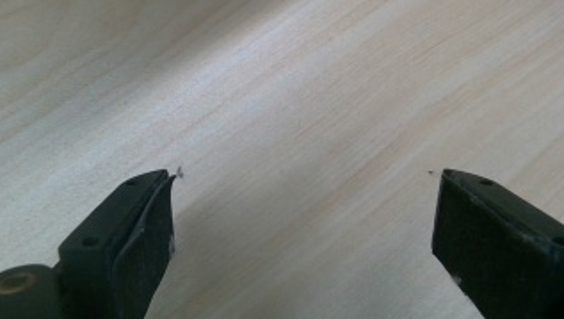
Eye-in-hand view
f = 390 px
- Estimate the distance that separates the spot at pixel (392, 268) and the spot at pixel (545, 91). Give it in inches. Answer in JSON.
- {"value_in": 3.9}
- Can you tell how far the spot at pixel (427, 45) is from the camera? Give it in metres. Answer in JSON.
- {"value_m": 0.156}
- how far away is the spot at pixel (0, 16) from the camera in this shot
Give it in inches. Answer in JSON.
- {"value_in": 5.0}
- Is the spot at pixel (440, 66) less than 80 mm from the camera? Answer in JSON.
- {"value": false}
